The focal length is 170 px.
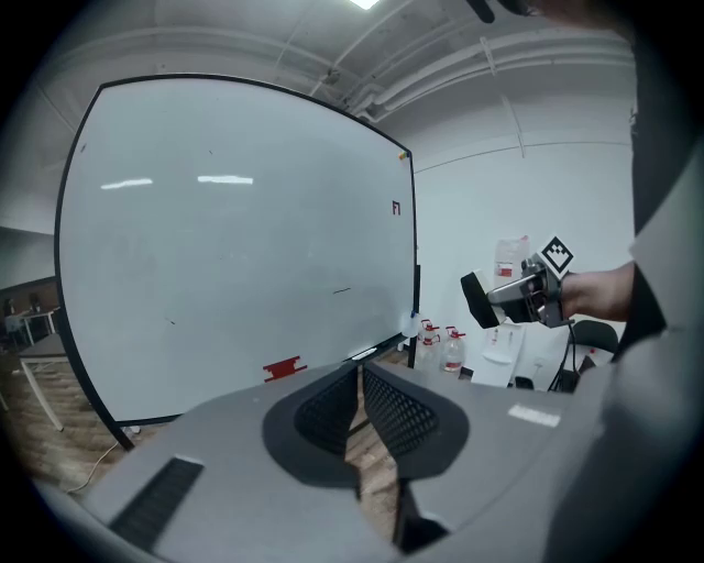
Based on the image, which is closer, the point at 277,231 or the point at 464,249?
the point at 277,231

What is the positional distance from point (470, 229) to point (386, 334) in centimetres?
130.0

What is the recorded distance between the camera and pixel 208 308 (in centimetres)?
29.5

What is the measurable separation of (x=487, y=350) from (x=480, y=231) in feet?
3.293

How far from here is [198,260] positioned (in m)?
0.276

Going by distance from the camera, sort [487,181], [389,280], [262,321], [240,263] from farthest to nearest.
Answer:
[487,181] > [389,280] > [262,321] > [240,263]

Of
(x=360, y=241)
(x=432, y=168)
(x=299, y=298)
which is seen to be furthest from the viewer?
(x=432, y=168)

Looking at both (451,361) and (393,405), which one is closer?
(393,405)

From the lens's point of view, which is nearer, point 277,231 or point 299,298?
point 277,231

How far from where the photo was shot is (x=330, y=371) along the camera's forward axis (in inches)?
3.66

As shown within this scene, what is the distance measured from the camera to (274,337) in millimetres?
397

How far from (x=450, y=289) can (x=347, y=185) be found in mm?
1436

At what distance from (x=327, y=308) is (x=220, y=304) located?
0.285m

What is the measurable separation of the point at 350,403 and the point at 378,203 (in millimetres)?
628

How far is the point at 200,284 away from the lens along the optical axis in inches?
11.13

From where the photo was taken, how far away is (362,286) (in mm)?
573

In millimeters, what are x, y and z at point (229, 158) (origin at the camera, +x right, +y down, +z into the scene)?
(-289, -283, 281)

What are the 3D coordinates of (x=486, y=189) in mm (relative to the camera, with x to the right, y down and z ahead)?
(1172, -797, 1122)

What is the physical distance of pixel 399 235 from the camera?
68.3 centimetres

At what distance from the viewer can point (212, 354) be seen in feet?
0.985

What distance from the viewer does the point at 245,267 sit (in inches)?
13.51

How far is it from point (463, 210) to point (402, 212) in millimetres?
1089

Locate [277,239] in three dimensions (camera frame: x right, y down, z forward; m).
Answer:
(-0.187, -0.101, 0.384)
